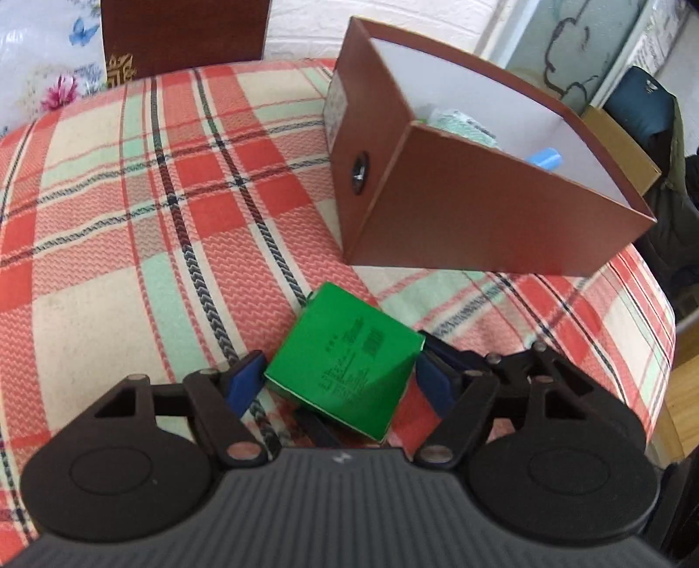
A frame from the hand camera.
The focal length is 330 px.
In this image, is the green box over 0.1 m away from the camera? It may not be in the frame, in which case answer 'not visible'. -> Yep.
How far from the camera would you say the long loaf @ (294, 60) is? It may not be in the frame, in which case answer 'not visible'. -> not visible
